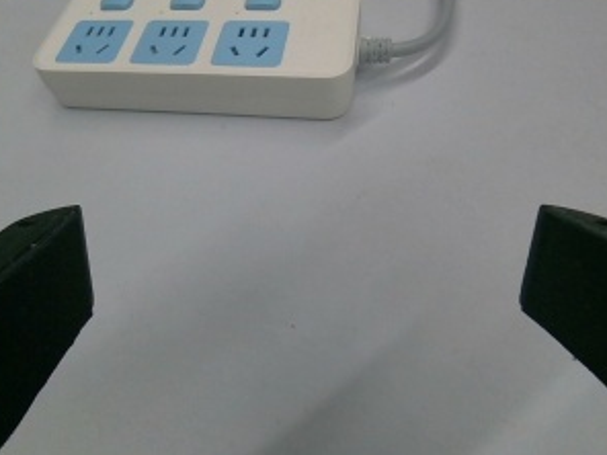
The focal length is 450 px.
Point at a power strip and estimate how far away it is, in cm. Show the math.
Pixel: (197, 50)
Endpoints: (37, 53), (357, 53)
Span in pixels = 357 − 37 = 320 px
Real span ≈ 16.6 cm
Depth = focal length × real span ÷ span in pixels = 450 × 16.6 ÷ 320 = 23.3 cm
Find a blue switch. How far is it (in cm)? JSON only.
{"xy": [265, 1], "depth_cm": 23.1}
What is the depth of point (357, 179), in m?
0.205
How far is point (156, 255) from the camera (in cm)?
19.6
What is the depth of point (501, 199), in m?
0.191
